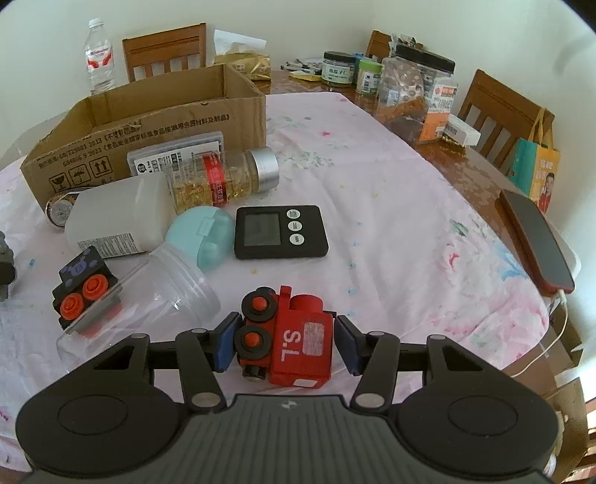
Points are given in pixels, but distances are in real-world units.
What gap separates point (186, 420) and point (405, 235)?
8.73 inches

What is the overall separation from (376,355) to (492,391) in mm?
38

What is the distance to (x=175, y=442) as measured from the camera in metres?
0.040

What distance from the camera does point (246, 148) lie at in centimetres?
25.2

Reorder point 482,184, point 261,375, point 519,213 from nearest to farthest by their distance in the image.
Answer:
point 261,375
point 519,213
point 482,184

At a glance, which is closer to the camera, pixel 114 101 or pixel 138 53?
pixel 114 101

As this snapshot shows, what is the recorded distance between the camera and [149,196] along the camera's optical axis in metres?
0.181

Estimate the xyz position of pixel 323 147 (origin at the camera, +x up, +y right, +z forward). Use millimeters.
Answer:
(129, 41, 314)

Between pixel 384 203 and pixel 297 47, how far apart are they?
1359 mm

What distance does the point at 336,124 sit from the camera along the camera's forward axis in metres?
0.368

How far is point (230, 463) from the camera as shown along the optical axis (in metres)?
0.037

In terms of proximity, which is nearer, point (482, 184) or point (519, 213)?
point (519, 213)

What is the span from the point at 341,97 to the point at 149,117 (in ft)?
1.282

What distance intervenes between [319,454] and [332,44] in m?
1.657

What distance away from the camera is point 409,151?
0.333m

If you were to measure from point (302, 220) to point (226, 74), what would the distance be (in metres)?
0.322

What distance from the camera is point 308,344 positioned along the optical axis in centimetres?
11.9

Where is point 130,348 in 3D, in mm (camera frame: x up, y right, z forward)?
(-31, -53, 78)

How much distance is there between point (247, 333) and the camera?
11.9 cm

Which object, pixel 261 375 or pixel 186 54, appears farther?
pixel 186 54

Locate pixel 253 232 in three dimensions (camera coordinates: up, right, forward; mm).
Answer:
(17, -27, 207)

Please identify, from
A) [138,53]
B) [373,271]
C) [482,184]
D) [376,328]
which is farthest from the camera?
[138,53]

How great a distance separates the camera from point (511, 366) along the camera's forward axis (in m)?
0.147
